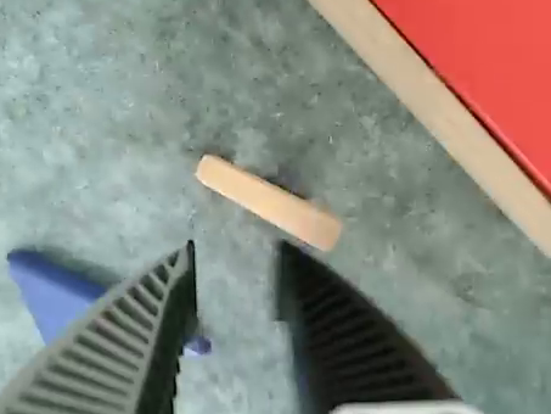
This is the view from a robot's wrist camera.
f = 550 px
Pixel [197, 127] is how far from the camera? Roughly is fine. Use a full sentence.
Pixel [197, 127] has a depth from the camera of 149 mm.
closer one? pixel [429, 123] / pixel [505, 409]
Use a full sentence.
Of the two, pixel [429, 123] and pixel [505, 409], the one nearest the camera is pixel [429, 123].
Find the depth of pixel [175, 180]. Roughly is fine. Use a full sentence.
The picture puts pixel [175, 180] at a depth of 154 mm.
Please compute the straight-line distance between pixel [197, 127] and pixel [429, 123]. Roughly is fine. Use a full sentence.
Between pixel [197, 127] and pixel [429, 123], the distance is 61 mm.
